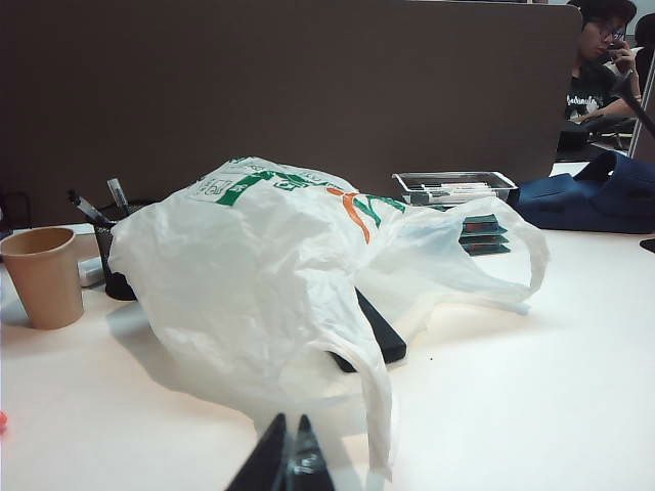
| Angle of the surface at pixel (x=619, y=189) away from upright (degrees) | 11° |
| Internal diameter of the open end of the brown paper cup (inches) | 2.7 inches |
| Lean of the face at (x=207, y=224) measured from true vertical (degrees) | 42° |
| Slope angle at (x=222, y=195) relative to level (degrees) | 27° |
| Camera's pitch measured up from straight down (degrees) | 66° |
